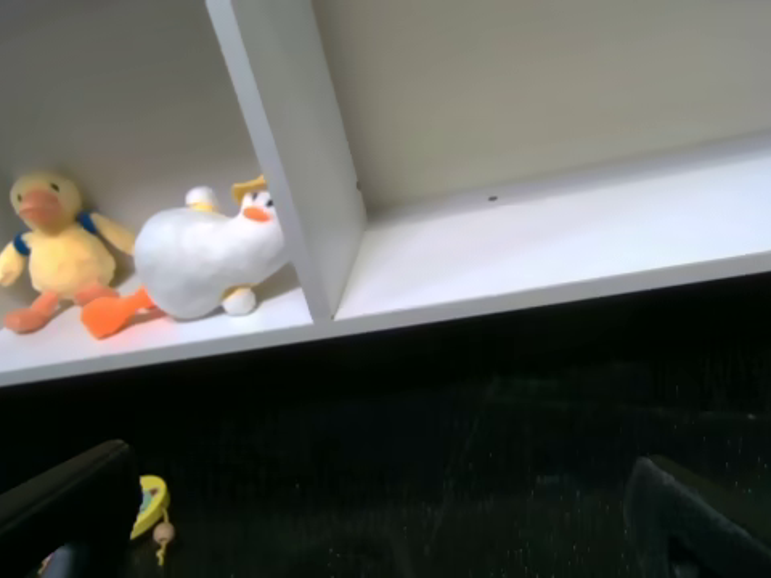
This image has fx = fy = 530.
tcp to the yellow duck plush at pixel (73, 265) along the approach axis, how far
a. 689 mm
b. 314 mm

b.

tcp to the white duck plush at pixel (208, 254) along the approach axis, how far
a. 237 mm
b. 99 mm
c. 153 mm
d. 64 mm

a.

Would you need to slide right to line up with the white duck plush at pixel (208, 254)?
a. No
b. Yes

a.

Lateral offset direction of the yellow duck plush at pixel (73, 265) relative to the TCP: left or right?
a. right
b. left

b.

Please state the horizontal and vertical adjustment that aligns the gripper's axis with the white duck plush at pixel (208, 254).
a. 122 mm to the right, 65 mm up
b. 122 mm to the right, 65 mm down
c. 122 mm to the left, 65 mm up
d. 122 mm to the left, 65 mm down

d.

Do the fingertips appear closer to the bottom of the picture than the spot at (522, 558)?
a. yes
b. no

b.

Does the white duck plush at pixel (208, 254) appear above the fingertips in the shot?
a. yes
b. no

a.

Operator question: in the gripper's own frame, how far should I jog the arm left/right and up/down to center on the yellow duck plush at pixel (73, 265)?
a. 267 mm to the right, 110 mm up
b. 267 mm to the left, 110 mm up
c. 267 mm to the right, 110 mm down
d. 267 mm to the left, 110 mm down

d.

